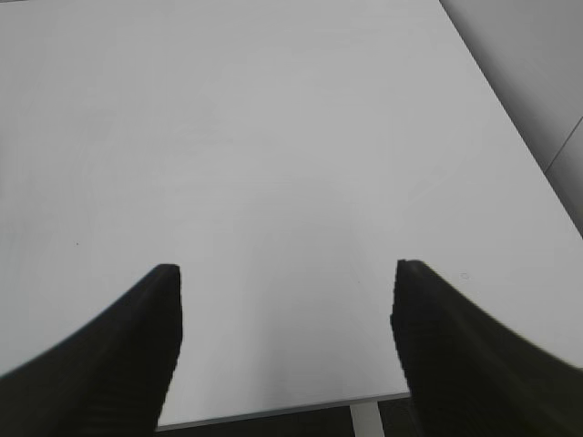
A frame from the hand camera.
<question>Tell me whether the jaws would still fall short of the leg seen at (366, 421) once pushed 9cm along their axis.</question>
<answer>yep</answer>
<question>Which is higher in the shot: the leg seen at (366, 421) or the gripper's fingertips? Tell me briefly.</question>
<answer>In the shot, the gripper's fingertips appear higher than the leg seen at (366, 421).</answer>
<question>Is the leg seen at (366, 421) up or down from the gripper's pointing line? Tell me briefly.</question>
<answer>It's down.</answer>
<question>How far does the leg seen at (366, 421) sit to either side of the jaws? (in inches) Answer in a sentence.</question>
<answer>The sideways correction needed to align the end effector with the leg seen at (366, 421) is 2.4in to the right.</answer>
